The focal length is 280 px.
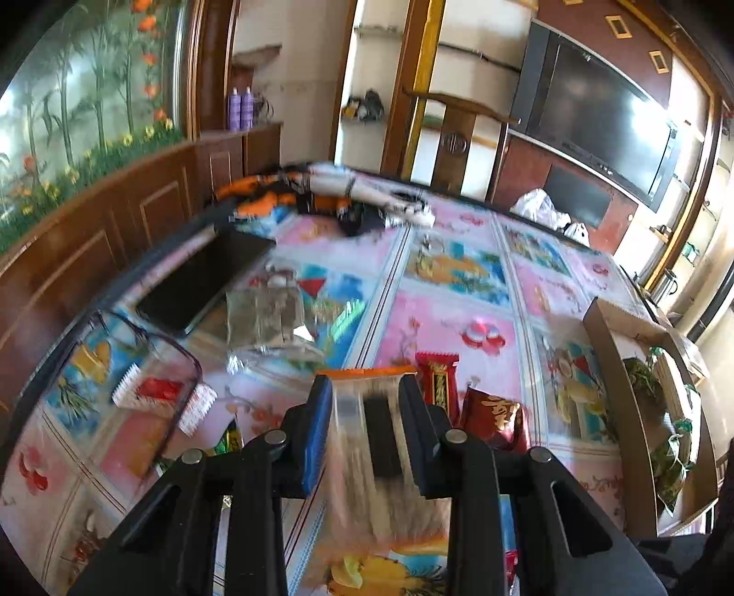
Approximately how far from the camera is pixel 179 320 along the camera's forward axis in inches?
7.91

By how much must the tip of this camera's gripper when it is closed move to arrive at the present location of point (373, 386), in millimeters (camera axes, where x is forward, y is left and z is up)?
(31, -5, -11)

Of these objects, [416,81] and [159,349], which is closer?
[159,349]

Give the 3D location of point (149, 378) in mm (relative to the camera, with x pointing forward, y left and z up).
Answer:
(152, 153, -50)

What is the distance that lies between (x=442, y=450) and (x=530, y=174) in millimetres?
1684

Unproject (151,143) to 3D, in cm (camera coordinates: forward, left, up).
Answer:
(71.6, 83.9, 64.9)

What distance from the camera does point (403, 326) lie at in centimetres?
24.4

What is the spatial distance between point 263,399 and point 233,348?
0.040m

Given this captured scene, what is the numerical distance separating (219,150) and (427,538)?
144.7 centimetres

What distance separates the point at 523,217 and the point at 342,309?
51.1cm

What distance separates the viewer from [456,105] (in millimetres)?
795

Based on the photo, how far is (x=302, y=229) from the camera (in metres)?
0.346

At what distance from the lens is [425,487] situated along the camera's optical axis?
67 millimetres

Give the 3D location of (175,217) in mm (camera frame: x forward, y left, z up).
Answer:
(976, 827, 400)

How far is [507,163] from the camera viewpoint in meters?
1.257

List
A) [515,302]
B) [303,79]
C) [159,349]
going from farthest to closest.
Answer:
[303,79]
[515,302]
[159,349]

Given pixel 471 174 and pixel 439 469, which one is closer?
pixel 439 469

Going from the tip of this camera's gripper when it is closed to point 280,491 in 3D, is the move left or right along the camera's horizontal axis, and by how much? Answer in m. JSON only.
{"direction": "left", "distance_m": 0.023}

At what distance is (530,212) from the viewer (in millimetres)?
1156

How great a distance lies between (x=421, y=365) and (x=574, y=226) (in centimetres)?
143.9

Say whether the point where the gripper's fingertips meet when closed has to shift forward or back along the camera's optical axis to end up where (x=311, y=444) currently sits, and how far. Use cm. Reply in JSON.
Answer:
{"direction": "back", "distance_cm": 5.3}

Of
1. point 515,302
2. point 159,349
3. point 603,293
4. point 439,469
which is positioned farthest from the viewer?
point 603,293

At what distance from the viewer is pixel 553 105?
88.6cm

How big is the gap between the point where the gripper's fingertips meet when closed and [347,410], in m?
0.031

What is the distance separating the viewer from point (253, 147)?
1.182 metres

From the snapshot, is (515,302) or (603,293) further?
(603,293)

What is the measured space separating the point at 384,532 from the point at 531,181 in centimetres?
170.9
